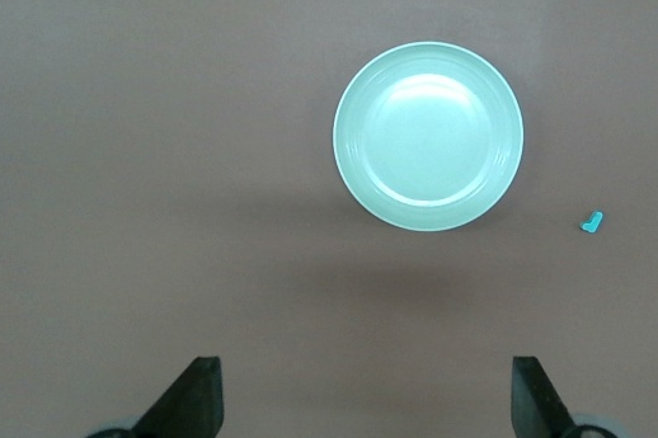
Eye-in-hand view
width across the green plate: 20 cm
